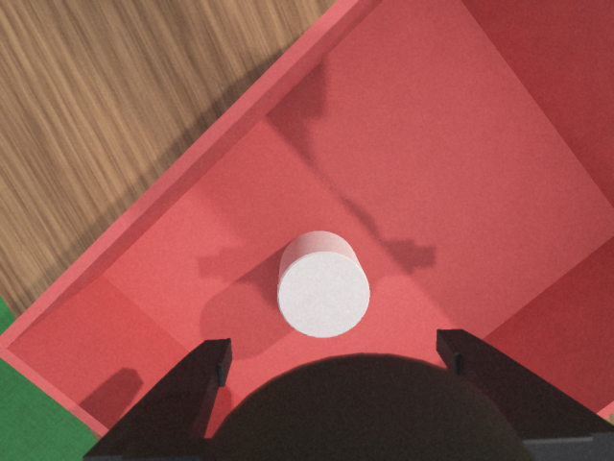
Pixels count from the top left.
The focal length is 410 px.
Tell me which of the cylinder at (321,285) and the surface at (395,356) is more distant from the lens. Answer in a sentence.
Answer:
The cylinder at (321,285) is further away.
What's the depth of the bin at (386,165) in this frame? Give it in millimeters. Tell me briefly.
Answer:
Around 214 millimeters.
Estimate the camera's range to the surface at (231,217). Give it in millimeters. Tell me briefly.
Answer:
About 218 millimeters.
